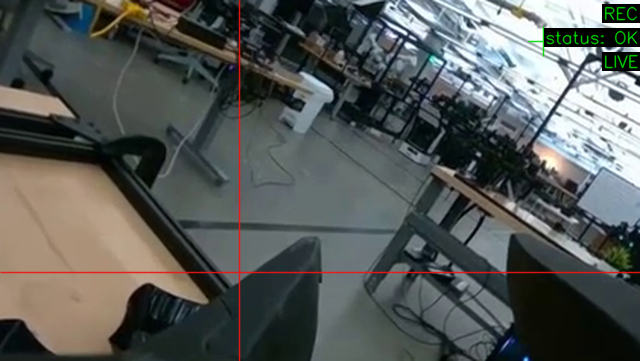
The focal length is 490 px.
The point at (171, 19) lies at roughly 237 cm from the camera.
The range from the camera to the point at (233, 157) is 351 cm.
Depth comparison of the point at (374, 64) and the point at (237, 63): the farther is the point at (374, 64).
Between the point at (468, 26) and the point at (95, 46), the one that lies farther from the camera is the point at (468, 26).
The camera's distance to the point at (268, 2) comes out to 506 cm.
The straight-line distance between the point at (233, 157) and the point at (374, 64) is 241 cm.
